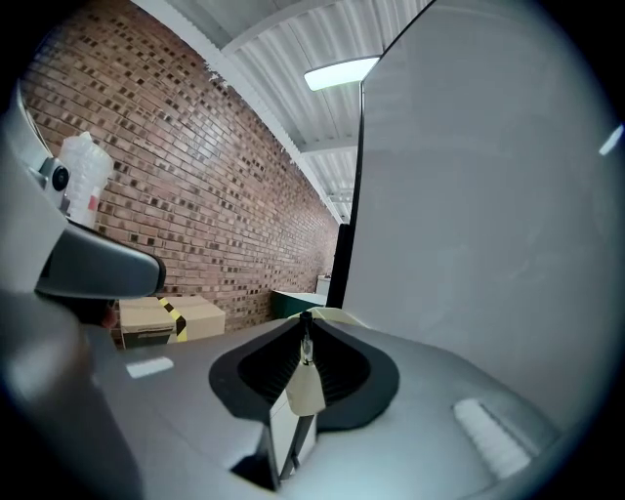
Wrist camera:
The camera sees the spot at x=253, y=188 at a depth of 139.9 centimetres.
From the spot at x=259, y=126 to the spot at x=211, y=202 it is 100.9 centimetres.
From the viewpoint of this photo, the spot at x=259, y=126 is 127.7 centimetres away.
Between the spot at x=396, y=258 and the spot at x=244, y=208, the one that lies farther from the camera is the spot at x=244, y=208.
The distance from the spot at x=253, y=188 to the spot at x=396, y=258 is 154.3 centimetres.
Relative to the camera, the spot at x=214, y=227 sits at a depth of 108.2 centimetres.
